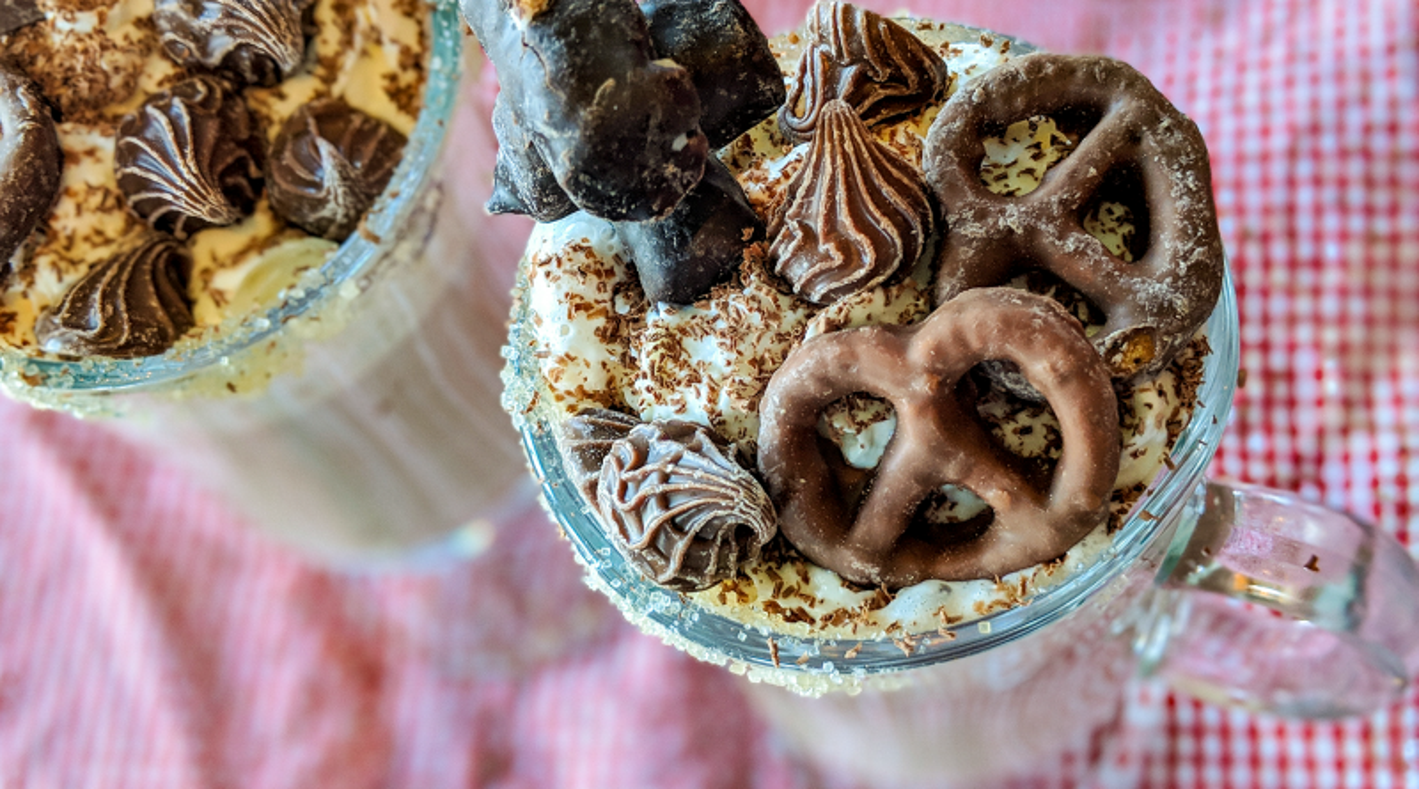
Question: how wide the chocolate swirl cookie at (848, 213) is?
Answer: 0.8 inches

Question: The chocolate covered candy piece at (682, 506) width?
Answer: 0.8 inches

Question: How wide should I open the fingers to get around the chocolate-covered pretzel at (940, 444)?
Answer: 1.6 inches

